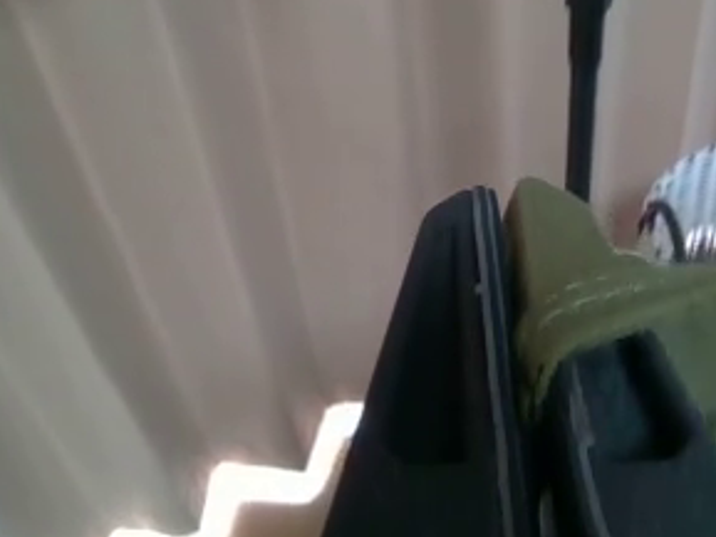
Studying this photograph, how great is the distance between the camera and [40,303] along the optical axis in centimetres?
84.6

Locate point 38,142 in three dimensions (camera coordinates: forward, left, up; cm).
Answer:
(75.6, 28.5, 11.4)

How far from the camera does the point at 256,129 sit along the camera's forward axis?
0.863 m

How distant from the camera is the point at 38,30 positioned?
0.702m

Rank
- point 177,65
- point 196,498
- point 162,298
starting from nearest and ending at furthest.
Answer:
point 177,65
point 162,298
point 196,498

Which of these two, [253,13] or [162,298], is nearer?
[253,13]

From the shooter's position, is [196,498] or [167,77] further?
[196,498]

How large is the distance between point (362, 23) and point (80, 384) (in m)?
0.503

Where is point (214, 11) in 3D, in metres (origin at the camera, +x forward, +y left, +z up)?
(0.767, 0.132, 0.242)

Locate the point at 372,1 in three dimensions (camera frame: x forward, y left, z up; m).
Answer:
(0.842, -0.017, 0.281)

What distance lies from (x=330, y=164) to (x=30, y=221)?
0.320m

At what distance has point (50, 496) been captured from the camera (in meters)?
0.996

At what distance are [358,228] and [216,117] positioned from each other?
25.3 cm

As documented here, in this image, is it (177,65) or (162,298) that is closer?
(177,65)

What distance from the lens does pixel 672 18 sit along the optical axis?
1077 millimetres

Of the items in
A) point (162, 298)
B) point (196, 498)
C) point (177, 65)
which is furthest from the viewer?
point (196, 498)

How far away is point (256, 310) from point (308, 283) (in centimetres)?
7.3

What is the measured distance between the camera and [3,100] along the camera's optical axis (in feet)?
2.360

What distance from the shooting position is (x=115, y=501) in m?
1.055

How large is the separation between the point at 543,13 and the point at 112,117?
0.515 metres

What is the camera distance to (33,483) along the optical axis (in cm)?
97.4

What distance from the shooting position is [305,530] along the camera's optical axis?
1192 millimetres

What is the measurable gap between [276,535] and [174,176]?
58.7 centimetres
